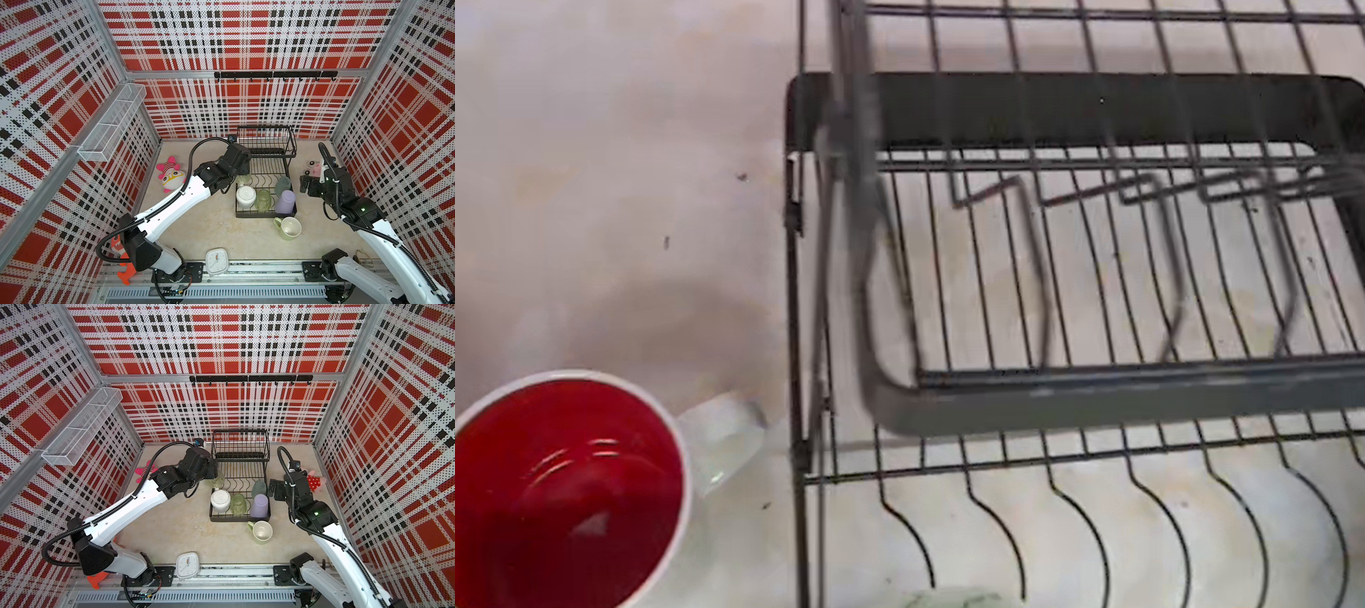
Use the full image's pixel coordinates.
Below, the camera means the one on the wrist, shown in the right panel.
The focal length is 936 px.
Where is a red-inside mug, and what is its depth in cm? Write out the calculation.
Position in the image: (554, 507)
Endpoints: (468, 410), (672, 563)
Size in the image = √((672 − 468)² + (563 − 410)²) = 255 px
Actual size ≈ 9.6 cm
Depth = focal length × actual size / size in the image = 936 × 9.6 / 255 = 35.2 cm
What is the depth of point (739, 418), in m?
0.339
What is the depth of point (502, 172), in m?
0.434
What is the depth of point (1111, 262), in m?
0.450
